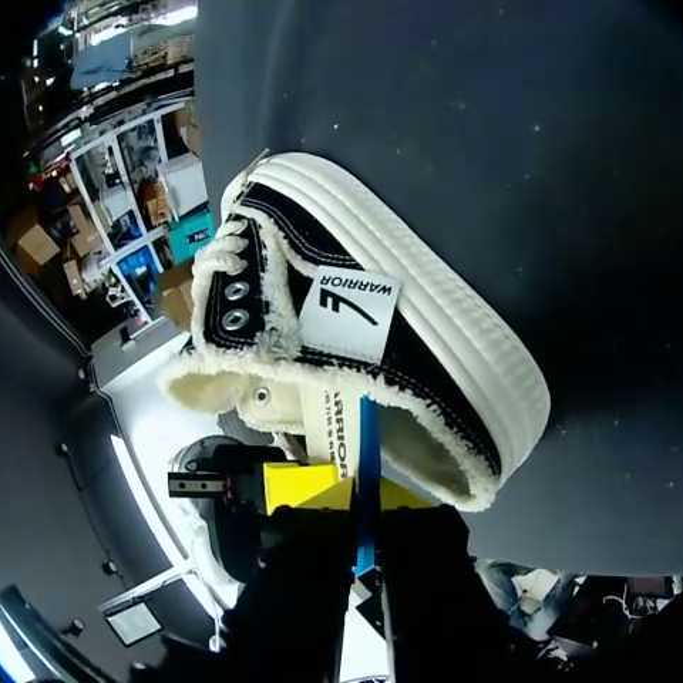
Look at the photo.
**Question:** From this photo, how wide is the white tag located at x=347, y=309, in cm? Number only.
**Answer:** 3.4

